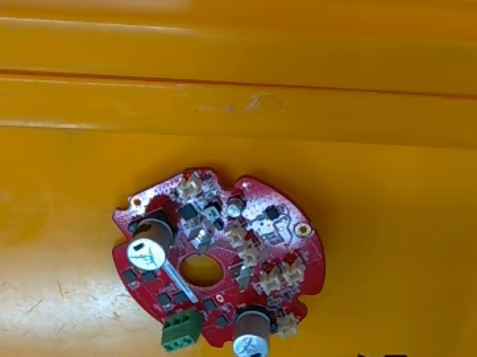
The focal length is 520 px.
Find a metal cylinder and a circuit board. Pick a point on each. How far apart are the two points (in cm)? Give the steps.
Metal cylinder: pixel (251, 333), depth ≈ 21.9 cm
Circuit board: pixel (264, 249), depth ≈ 21.7 cm
Difference across the image ≈ 3.7 cm
Depth difference = 21.9 - 21.7 = 0.2 cm
Straight-line distance = √(difference across the image² + depth difference²) = √(3.7² + 0.2²) = 3.7 cm
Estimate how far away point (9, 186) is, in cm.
21.7
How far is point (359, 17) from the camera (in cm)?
16.5
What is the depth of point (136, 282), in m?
0.23
